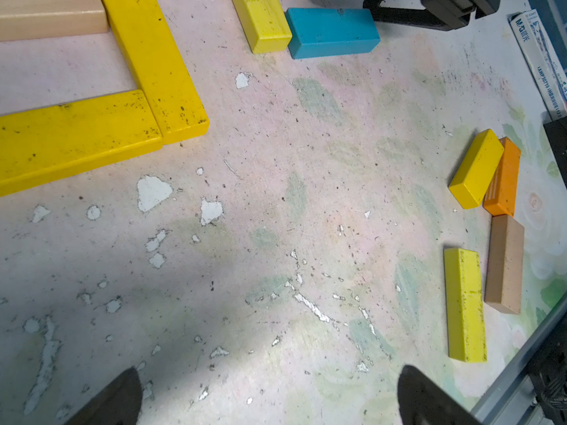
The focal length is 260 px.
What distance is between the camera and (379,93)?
0.251 meters

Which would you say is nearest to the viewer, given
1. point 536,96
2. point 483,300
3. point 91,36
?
point 91,36

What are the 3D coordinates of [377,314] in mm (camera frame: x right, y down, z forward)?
(72, 74, 204)

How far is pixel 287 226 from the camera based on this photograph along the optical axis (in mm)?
183

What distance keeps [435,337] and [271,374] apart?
0.496 feet

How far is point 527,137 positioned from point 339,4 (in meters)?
0.301

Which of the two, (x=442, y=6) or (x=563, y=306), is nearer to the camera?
(x=442, y=6)

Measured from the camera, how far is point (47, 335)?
0.381 feet

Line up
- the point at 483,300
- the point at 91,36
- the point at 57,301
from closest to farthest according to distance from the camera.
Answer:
the point at 57,301, the point at 91,36, the point at 483,300

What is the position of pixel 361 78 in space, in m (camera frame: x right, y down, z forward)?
(0.068, -0.111, 0.243)

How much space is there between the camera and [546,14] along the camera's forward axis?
477 mm

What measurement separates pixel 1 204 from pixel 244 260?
124mm

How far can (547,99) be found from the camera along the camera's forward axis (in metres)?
0.401

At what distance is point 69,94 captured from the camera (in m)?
0.139

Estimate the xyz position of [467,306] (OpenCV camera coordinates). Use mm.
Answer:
(157, 75, 231)

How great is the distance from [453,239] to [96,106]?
298 millimetres

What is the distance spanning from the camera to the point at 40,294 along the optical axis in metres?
0.118

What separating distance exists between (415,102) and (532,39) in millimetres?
276

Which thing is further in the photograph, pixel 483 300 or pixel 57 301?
pixel 483 300

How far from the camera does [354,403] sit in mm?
181

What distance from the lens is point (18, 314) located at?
11.3 centimetres

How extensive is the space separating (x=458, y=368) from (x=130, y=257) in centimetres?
27.4

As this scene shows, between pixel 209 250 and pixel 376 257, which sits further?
pixel 376 257
